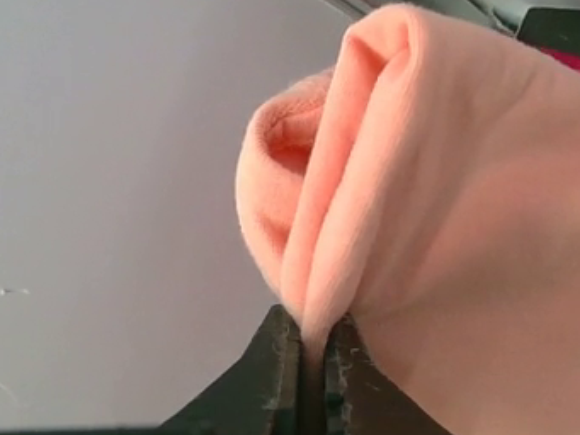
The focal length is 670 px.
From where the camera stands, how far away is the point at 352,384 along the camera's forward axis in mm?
94

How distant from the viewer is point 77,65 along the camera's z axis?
244 millimetres

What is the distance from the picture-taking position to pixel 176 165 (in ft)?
0.908

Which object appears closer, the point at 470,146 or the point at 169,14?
the point at 470,146

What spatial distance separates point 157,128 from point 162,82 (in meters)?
0.018

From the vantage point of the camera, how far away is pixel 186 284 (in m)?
0.295

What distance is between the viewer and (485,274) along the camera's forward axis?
156 millimetres

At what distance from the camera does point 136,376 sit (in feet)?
0.966

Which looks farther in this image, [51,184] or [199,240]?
[199,240]

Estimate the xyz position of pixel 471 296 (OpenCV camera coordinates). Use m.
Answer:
(0.044, 0.019, 0.156)

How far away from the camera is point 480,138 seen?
0.150 meters

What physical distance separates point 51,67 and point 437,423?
0.203m

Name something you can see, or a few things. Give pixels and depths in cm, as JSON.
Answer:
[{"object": "salmon t-shirt", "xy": [579, 274], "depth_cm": 16.4}]

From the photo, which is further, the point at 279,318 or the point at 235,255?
the point at 235,255

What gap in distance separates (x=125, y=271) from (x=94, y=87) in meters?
0.075

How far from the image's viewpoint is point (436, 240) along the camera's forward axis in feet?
0.487

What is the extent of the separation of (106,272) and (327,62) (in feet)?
0.441

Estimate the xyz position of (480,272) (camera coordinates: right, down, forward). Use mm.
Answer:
(45, 13, 155)
